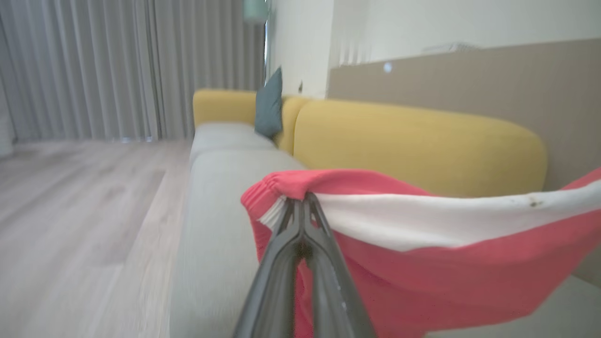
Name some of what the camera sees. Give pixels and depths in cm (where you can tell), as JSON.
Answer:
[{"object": "garment", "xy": [422, 267]}, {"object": "grey sofa seat", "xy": [220, 188], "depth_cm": 83.1}]

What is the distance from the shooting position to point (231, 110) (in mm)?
2454

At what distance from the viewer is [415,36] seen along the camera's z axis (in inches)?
49.29

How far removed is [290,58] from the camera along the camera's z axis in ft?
7.739

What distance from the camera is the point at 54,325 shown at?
652mm

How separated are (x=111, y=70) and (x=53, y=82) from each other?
0.642 m

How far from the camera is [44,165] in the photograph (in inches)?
74.23

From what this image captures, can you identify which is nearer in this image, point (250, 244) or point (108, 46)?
point (250, 244)

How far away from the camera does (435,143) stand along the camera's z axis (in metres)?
0.575

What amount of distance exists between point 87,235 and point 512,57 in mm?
1830

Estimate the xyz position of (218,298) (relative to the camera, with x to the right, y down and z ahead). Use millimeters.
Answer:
(-153, 221, 421)

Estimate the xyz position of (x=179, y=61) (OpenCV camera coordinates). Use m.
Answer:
(-1.561, -1.529, 2.911)

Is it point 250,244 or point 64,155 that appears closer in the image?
point 250,244

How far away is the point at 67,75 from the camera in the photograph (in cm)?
251.8

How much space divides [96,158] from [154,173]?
802 millimetres

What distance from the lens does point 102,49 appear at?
101.01 inches

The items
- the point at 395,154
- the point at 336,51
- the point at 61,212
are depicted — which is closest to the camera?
the point at 395,154

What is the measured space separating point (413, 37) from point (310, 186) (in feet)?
5.088
